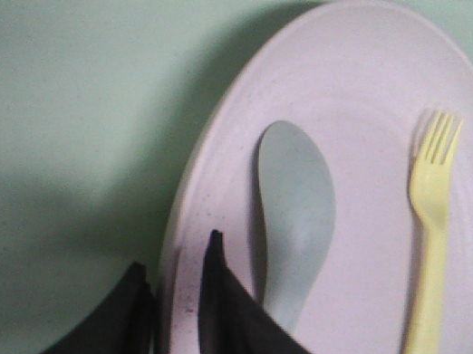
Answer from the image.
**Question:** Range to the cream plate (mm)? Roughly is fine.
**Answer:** 187 millimetres

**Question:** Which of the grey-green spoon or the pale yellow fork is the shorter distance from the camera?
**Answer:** The grey-green spoon

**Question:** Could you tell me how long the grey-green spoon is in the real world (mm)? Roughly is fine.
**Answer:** 72 millimetres

